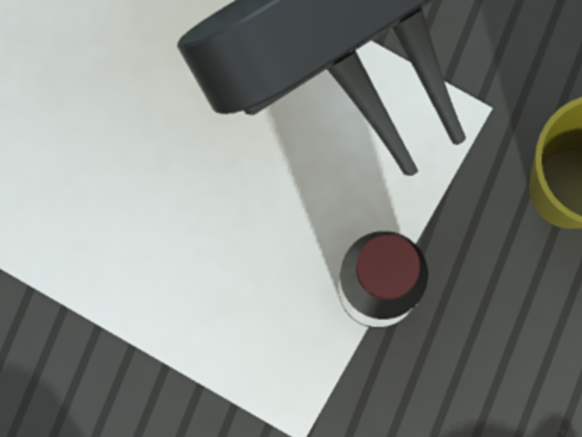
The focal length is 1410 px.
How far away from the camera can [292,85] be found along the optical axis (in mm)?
505

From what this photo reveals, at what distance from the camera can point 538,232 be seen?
2.655 ft

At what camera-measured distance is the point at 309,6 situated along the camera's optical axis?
50.2 cm

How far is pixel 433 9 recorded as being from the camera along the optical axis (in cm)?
82.8

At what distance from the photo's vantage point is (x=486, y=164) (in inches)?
32.09

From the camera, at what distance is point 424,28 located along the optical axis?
54.3 centimetres

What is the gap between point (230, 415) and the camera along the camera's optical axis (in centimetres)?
80.0

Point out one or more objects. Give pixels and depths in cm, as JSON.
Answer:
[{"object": "bottle", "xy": [381, 278], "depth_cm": 66.7}]

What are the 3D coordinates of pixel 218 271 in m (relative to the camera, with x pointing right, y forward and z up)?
(-0.042, 0.808, -0.031)

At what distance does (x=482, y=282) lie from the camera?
2.645 feet

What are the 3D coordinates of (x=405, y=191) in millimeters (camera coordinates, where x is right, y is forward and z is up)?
(66, 812, 15)
